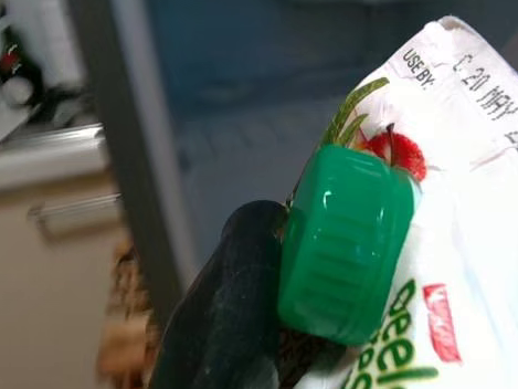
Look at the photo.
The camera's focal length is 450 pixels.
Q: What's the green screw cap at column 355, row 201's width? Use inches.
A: Close to 0.7 inches.
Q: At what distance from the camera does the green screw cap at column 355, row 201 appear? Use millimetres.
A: 61 millimetres or so.
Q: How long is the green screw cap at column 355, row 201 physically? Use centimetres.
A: Best guess, 2.6 centimetres.
